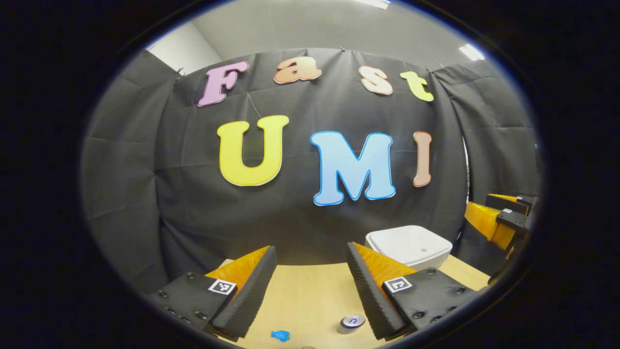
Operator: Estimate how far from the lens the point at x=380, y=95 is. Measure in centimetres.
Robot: 62.6 cm.
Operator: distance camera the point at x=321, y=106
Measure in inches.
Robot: The depth is 25.3 in.
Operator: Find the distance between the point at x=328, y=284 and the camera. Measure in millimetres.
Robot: Roughly 455 mm from the viewpoint.
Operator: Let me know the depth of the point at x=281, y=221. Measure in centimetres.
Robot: About 64.6 cm from the camera.
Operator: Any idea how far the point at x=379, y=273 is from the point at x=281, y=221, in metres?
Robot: Close to 0.611 m.
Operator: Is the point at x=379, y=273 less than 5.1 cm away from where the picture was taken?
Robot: no
